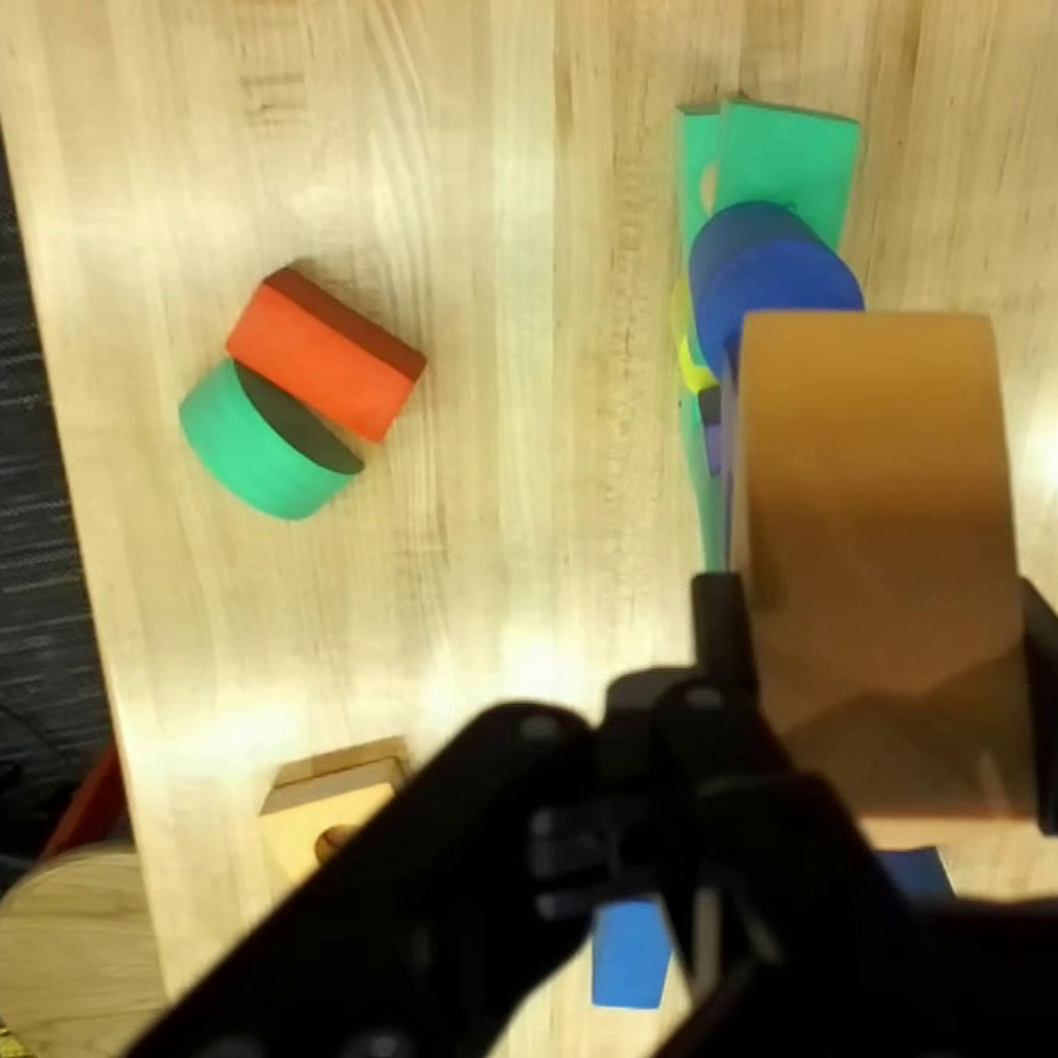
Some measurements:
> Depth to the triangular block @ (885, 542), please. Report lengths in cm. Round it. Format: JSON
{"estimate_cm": 16}
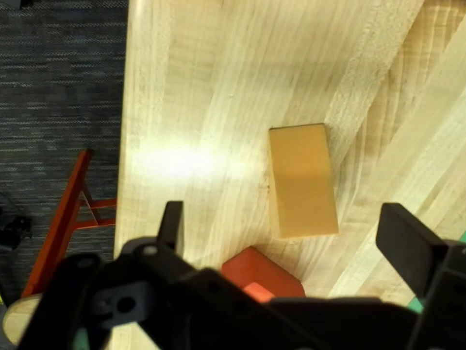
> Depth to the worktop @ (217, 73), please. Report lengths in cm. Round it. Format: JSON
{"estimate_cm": 22}
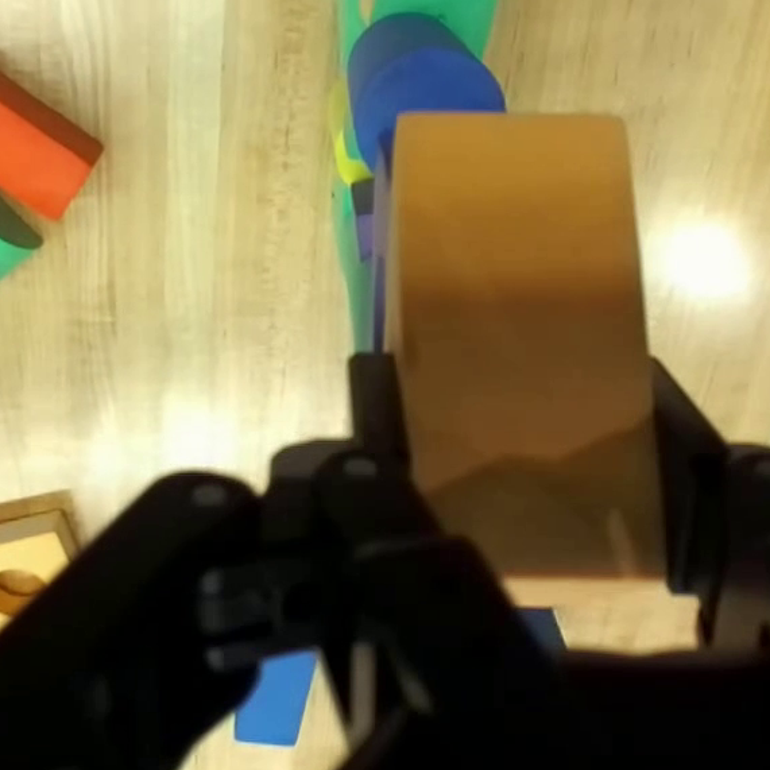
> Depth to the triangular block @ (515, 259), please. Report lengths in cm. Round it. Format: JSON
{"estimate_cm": 16}
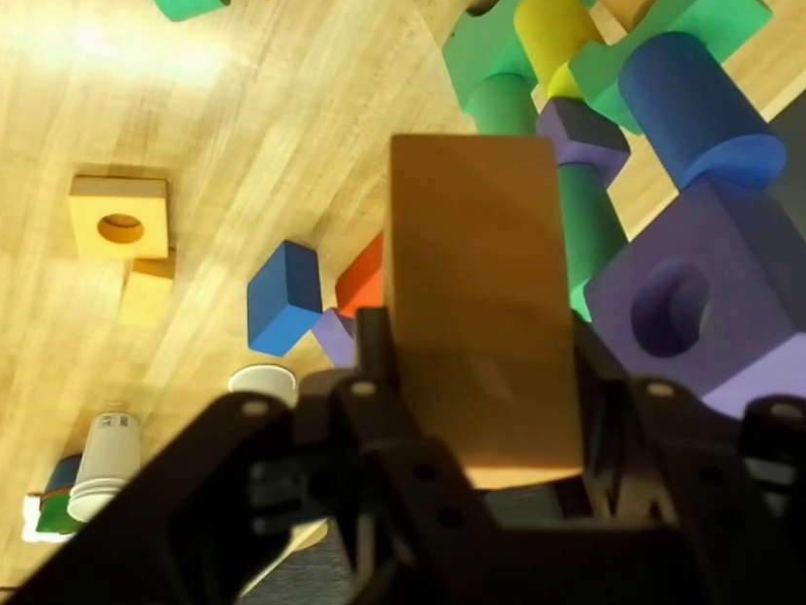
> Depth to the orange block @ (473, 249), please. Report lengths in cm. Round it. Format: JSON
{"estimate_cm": 16}
